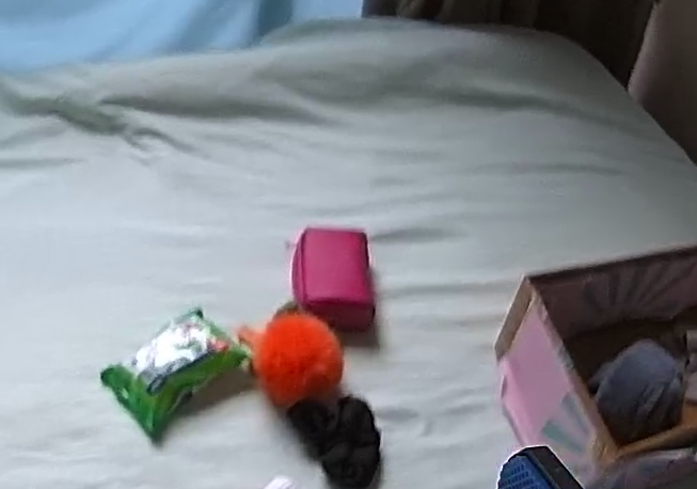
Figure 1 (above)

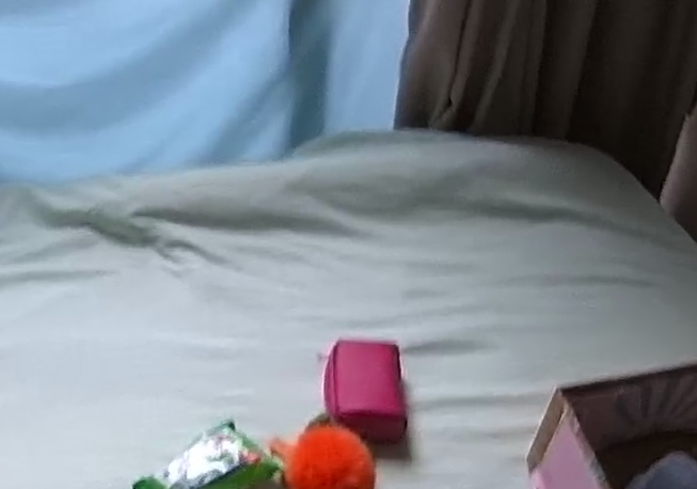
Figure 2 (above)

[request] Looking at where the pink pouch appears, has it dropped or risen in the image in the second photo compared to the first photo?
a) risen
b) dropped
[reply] b
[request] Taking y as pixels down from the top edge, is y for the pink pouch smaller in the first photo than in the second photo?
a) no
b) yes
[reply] b
